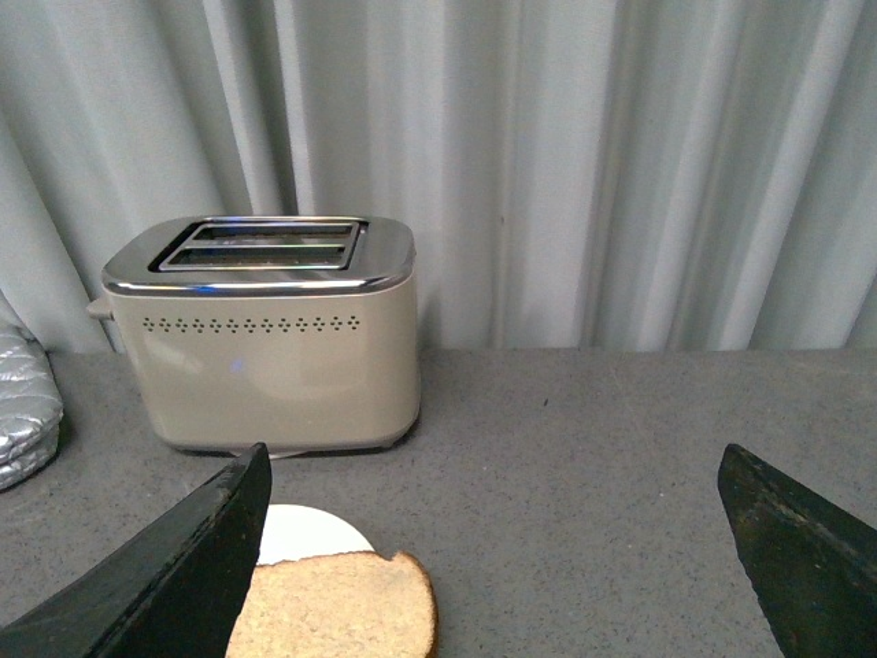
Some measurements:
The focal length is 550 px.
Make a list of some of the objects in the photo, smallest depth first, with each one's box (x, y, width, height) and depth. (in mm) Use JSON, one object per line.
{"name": "bread slice", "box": [226, 551, 211, 107], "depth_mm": 354}
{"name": "white plate", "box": [258, 504, 115, 61], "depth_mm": 427}
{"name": "beige toaster", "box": [89, 217, 330, 238], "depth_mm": 431}
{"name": "silver foil bag", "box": [0, 322, 63, 167], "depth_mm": 512}
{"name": "white curtain", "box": [0, 0, 877, 351], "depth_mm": 609}

